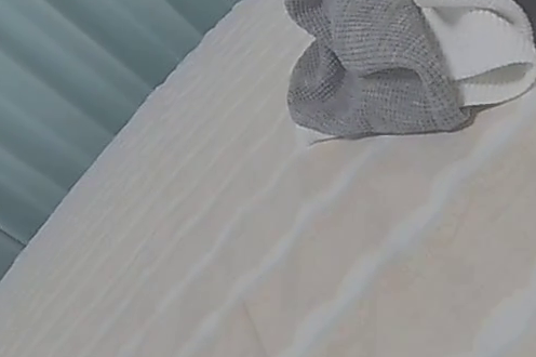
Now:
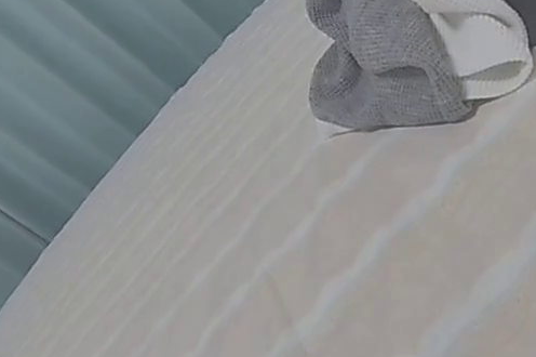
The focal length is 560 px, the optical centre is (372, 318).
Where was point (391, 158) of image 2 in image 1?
[379, 171]
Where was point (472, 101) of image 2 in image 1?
[471, 107]
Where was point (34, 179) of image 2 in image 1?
[17, 185]
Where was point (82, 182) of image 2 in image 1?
[62, 188]
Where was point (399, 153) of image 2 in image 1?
[387, 165]
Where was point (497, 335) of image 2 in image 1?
out of view
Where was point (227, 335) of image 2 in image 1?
out of view
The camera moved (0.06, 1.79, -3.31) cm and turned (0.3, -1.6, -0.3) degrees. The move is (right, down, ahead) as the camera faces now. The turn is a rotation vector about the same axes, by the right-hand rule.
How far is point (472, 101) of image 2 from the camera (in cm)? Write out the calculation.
Same point in image 1: (471, 107)
Lens distortion: too large to triangulate
Estimated depth: about 28.6 cm
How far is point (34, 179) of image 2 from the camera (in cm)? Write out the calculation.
Same point in image 1: (17, 185)
Lens distortion: too large to triangulate
Estimated depth: about 142.7 cm
